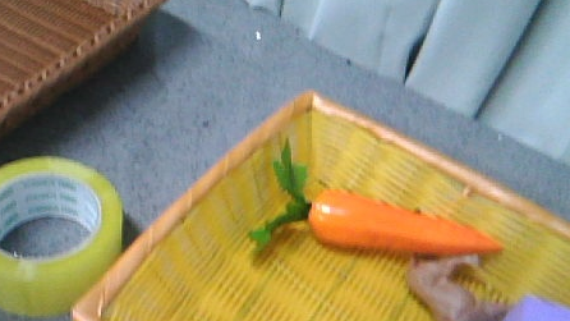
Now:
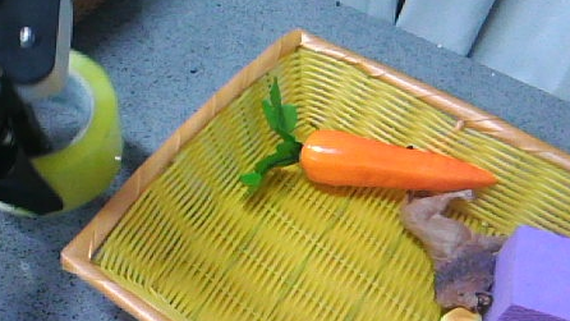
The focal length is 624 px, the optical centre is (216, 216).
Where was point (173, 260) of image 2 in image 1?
[180, 315]
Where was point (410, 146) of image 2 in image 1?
[418, 210]
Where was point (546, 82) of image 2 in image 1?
[552, 147]
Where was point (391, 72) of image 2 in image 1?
[400, 136]
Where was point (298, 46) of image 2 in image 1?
[310, 107]
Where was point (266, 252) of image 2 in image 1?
[273, 309]
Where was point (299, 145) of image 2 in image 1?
[308, 204]
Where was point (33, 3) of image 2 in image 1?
moved
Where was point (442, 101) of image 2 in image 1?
[449, 167]
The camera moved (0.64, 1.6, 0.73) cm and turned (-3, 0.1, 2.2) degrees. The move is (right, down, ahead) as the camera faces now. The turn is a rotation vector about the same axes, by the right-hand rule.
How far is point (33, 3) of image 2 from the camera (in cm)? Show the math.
Match in image 1: it moved, so can't triangulate
Estimated depth ≈ 28.1 cm
